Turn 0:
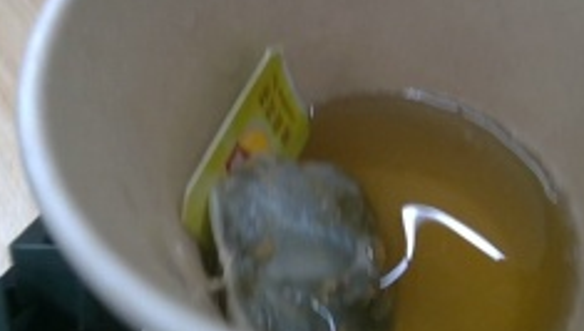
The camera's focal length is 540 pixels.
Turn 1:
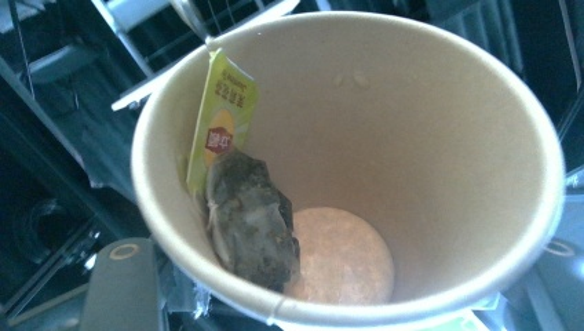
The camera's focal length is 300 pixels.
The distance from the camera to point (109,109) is 1756 mm.
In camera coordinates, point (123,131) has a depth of 1806 mm.
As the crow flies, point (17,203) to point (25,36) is 949 mm.
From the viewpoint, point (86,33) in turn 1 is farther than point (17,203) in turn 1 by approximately 654 mm.
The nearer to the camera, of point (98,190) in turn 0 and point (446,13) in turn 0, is point (98,190) in turn 0.
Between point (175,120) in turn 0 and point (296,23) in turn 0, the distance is 29 mm.
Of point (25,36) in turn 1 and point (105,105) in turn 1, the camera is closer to point (25,36) in turn 1.
